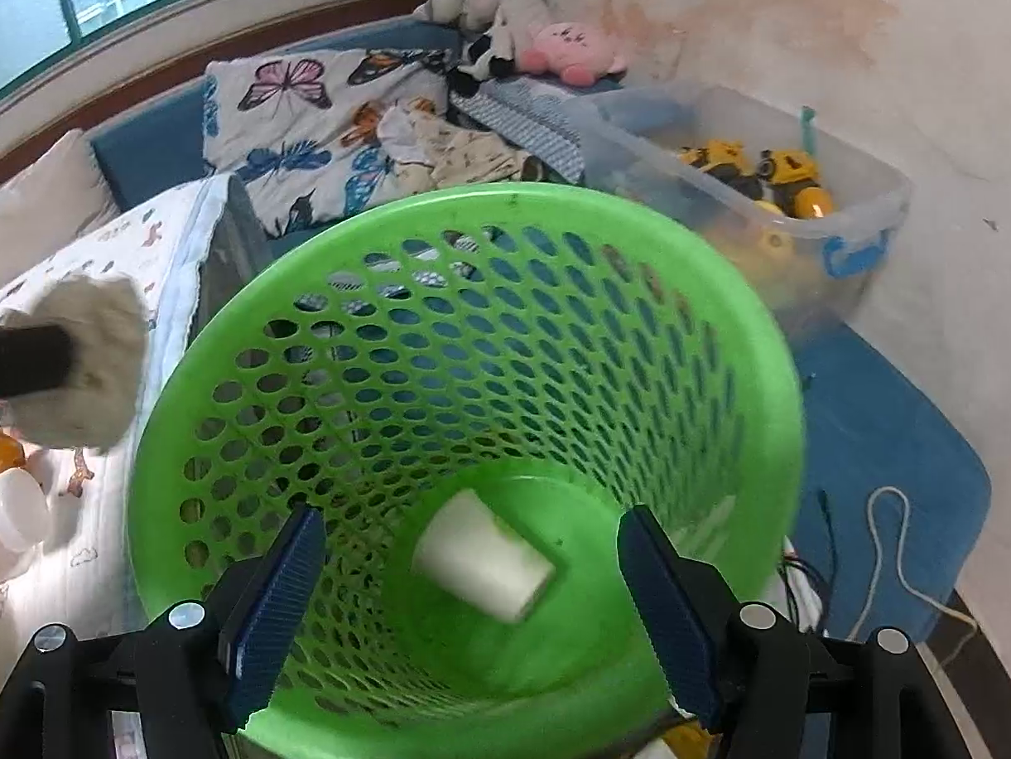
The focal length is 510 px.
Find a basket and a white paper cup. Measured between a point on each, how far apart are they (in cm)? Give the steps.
Basket: at (468, 203), depth: about 26.4 cm
White paper cup: at (484, 563), depth: about 31.0 cm
Difference in the image plane: about 21.1 cm
Depth difference = 31.0 - 26.4 = 4.6 cm
Total distance = sqrt(difference in the image plane^2 + depth difference^2) = sqrt(21.1^2 + 4.6^2) = 21.6 cm
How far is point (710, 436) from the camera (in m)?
0.198
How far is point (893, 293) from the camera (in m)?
0.512
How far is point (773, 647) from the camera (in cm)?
6.2
